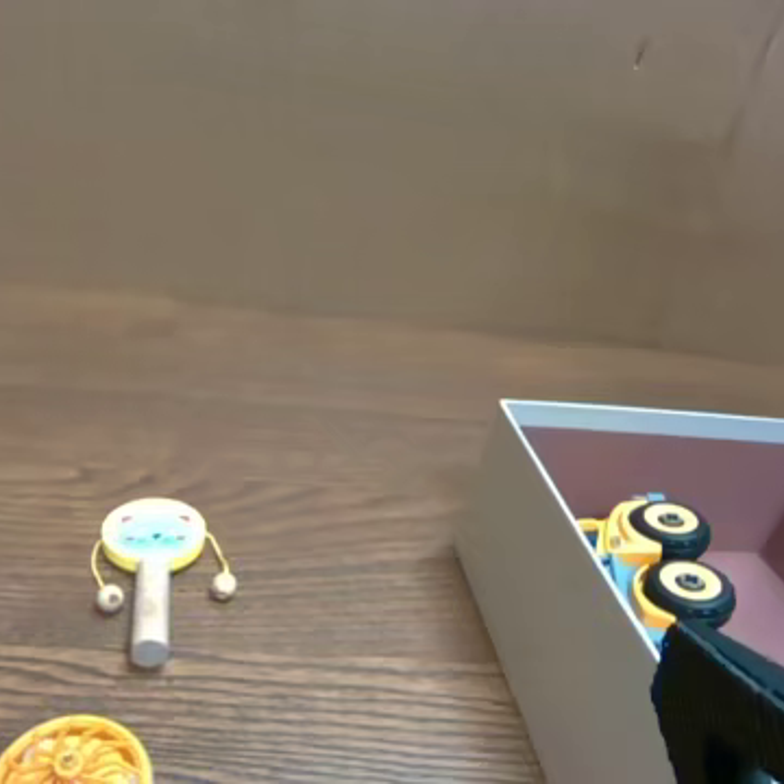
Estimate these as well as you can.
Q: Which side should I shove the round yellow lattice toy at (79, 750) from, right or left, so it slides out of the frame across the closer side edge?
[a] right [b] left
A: a
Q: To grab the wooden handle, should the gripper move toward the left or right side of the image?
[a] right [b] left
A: b
